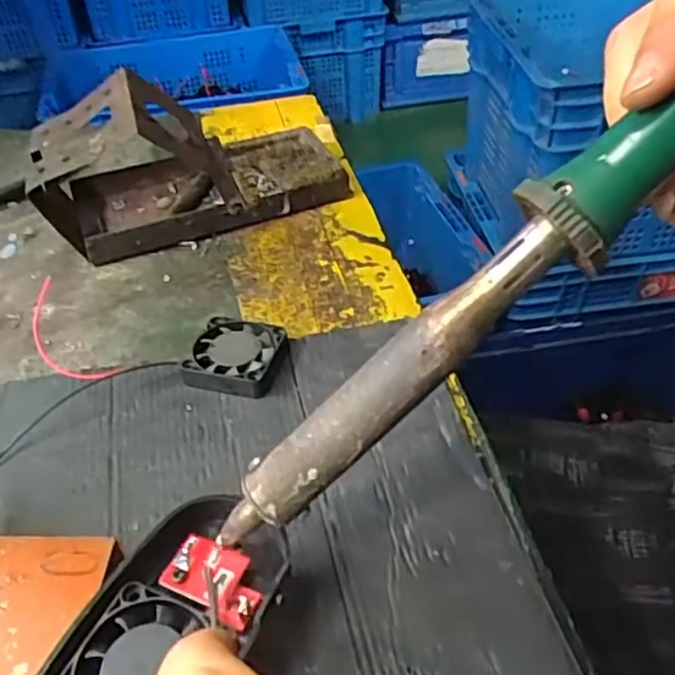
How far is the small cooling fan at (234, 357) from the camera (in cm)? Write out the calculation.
Opposite edges: (191, 348), (281, 365)
True span ≈ 4.3 cm
Apparent span = √((281 − 191)² + (365 − 348)²) = 92 px
Focal length ≈ 700 px
Depth = focal length × true span ÷ apparent span = 700 × 4.3 ÷ 92 = 32.7 cm
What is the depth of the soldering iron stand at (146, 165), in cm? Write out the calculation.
Opposite edges: (32, 204), (311, 130)
True span ≈ 17.0 cm
Apparent span = √((311 − 32)² + (204 − 130)²) = 289 px
Depth = focal length × true span ÷ apparent span = 700 × 17.0 ÷ 289 = 41.2 cm
